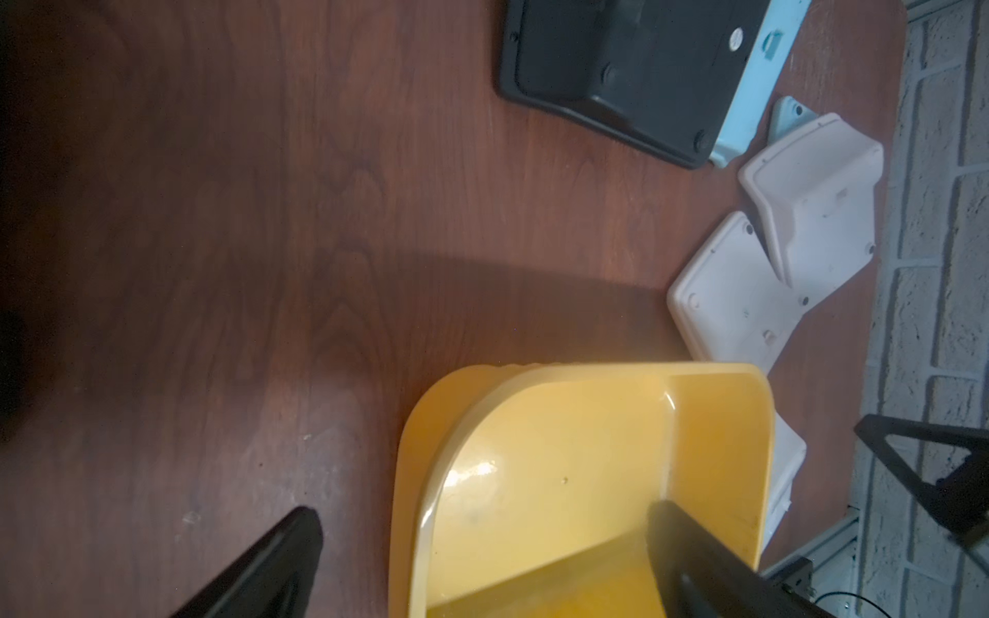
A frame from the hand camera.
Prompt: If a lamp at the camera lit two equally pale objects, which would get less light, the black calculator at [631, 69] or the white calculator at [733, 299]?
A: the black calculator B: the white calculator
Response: B

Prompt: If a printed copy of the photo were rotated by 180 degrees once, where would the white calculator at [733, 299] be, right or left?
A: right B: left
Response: B

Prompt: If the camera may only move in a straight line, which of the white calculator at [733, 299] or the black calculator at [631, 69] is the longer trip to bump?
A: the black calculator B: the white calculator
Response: B

